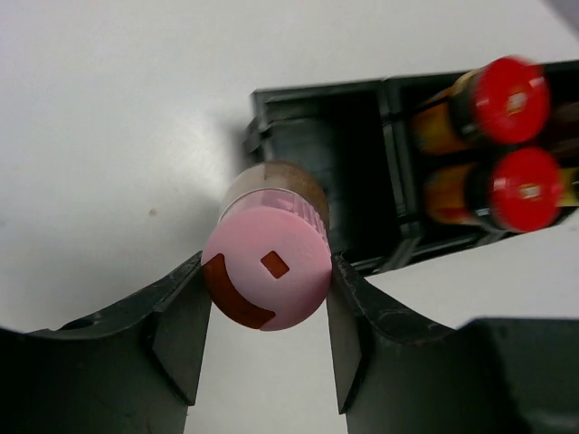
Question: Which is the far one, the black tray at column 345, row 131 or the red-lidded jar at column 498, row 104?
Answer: the black tray

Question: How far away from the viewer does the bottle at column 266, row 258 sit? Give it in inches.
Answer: approximately 4.9 inches

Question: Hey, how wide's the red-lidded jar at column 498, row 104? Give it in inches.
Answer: approximately 2.4 inches

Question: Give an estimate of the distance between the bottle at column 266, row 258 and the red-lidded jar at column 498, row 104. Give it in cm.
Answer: approximately 23.8 centimeters

